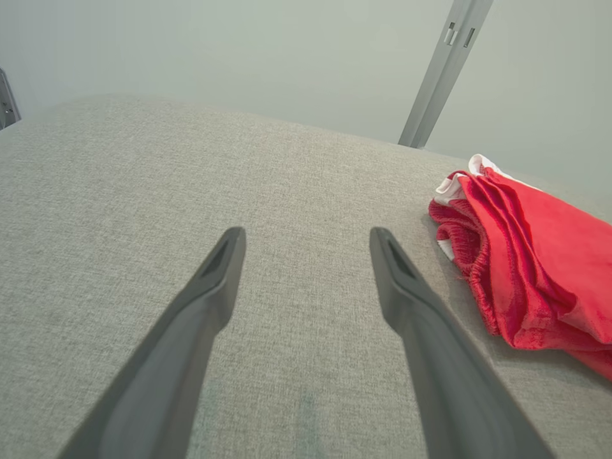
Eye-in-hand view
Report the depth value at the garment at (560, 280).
177 millimetres
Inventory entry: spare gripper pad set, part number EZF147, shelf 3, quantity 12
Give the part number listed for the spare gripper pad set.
EZF147
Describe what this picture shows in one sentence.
Two grey gripper fingers reach over a grey fabric-like surface, with a crumpled red and white piece of cloth at the right and a pale wall behind.
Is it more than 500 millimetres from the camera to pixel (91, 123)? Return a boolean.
false
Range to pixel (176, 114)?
348 millimetres
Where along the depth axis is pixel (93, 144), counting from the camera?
274 millimetres
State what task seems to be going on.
Probably picking up or folding cloth
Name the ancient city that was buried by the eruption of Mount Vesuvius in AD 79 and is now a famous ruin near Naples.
Pompeii
